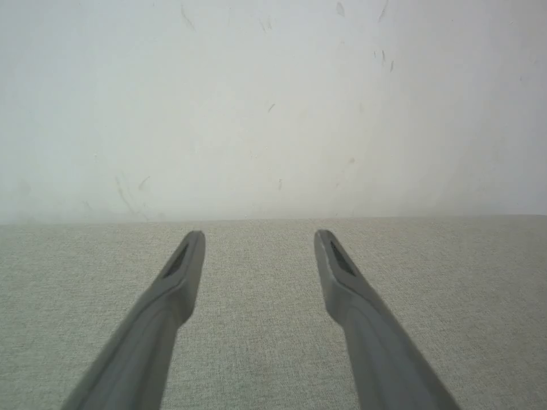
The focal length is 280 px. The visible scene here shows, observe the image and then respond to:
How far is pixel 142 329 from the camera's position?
6.2cm

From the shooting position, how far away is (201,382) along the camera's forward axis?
171mm

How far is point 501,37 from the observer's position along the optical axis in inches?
16.81

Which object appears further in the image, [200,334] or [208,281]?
[208,281]

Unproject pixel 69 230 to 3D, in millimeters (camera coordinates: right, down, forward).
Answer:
(-236, 30, 316)

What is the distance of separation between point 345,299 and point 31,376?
20.6 centimetres

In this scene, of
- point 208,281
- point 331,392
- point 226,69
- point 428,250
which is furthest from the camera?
point 226,69

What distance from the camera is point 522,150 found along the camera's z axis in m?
0.552

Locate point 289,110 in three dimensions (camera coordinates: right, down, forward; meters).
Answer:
(0.024, -0.145, 0.425)

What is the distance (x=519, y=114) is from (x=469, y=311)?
47.5 centimetres

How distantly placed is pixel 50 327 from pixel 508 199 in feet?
2.638

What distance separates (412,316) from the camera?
0.228m

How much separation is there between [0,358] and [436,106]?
602mm

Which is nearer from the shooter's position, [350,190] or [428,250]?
[428,250]

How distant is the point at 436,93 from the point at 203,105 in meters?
0.377

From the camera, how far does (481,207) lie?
23.94 inches

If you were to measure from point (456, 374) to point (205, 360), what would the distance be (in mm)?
166

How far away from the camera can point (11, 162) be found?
0.387m

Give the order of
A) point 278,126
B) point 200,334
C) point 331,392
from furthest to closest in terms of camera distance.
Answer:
point 278,126, point 200,334, point 331,392

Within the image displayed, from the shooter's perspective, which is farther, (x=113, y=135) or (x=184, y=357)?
(x=113, y=135)

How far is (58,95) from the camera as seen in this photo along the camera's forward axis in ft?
1.170

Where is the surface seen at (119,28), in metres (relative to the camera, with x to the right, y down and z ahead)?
(-0.192, -0.220, 0.333)

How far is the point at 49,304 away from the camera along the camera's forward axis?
0.214 m
